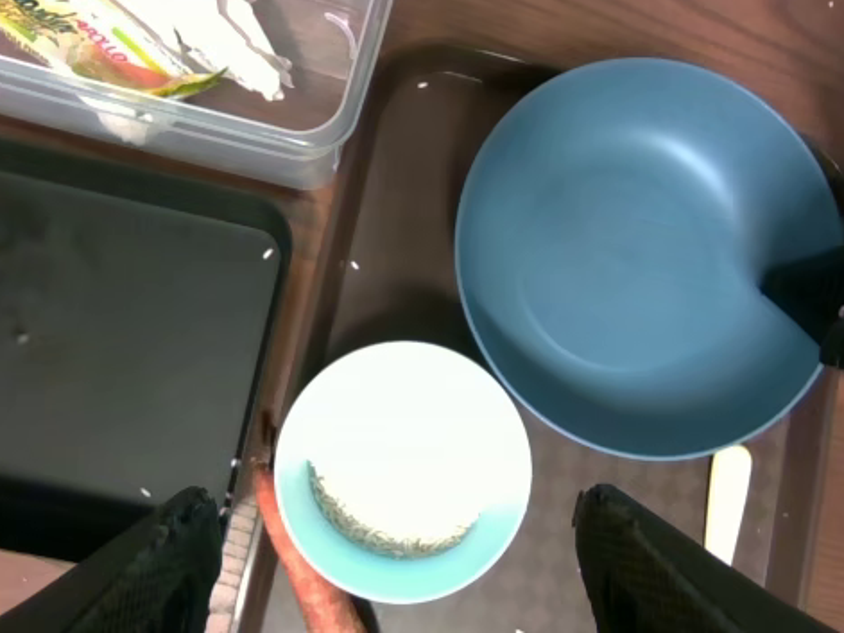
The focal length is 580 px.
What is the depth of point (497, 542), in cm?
27.7
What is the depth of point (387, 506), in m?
0.302
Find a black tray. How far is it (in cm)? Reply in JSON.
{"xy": [49, 284], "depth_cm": 31.1}
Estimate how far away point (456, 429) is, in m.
0.311
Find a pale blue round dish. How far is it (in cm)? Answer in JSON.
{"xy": [649, 192], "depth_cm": 34.0}
